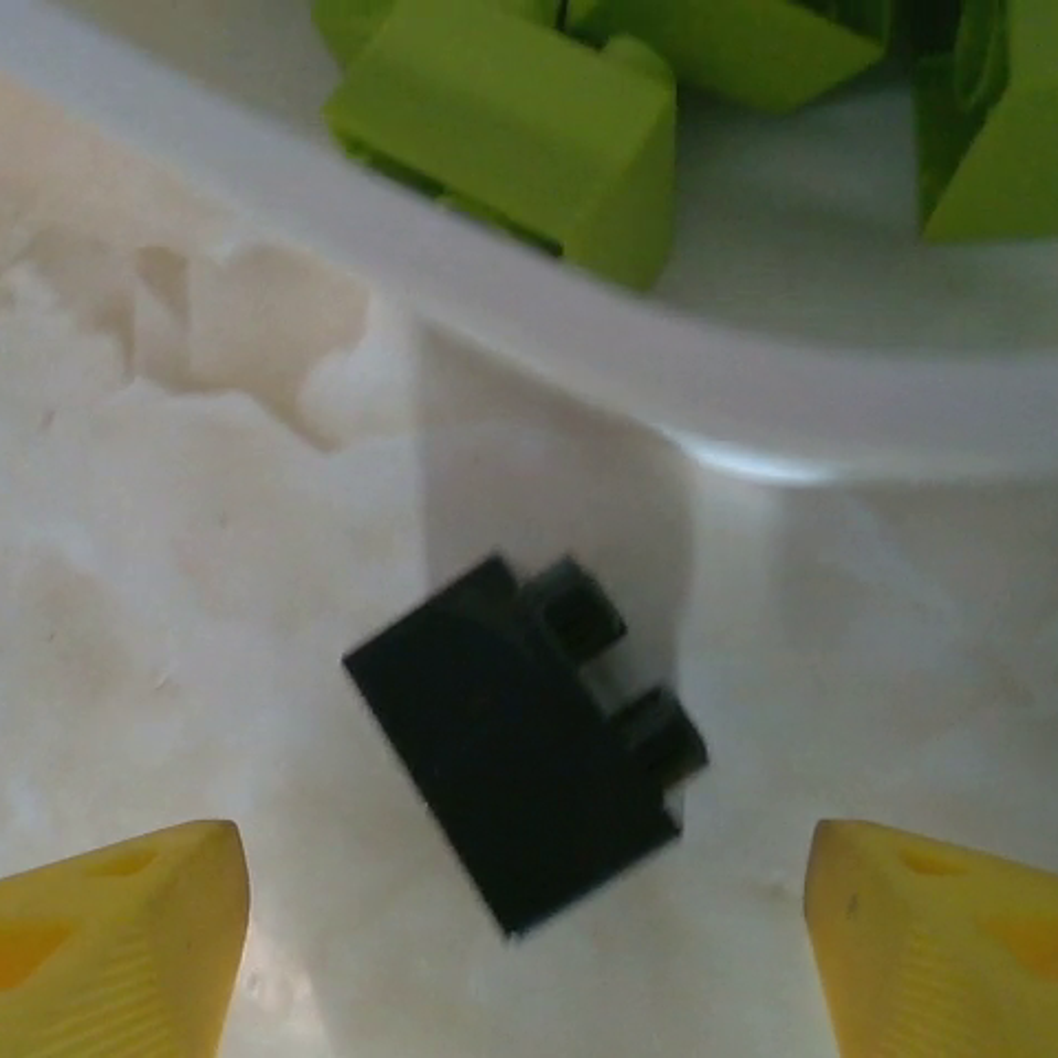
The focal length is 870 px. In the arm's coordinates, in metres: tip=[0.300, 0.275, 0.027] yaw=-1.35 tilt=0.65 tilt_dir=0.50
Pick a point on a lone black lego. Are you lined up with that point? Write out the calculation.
Lone black lego: pixel (523, 739)
Where the gripper would land if it went straight down: (528, 865)
Error right in the picture ≈ 0.003 m
Error up in the picture ≈ 0.014 m
Picture right, in the arm's axes = (cos(yaw), sin(yaw)) = (cos(-1.35), sin(-1.35)) = (0.219, -0.976)
Picture up, in the arm's axes = (-sin(yaw), cos(yaw)) = (0.976, 0.219)
Move = error right × picture right + error up × picture up = 0.003 × (0.219, -0.976) + 0.014 × (0.976, 0.219) = (0.014, 0.000) m
Goal = tip + move = (0.300, 0.275) + (0.014, 0.000) = (0.314, 0.275) m
Length of the move = √(0.014² + 0.000²) = 0.014 m
Lined up (within 0.02 m)? 0.014 < 0.02, so yes
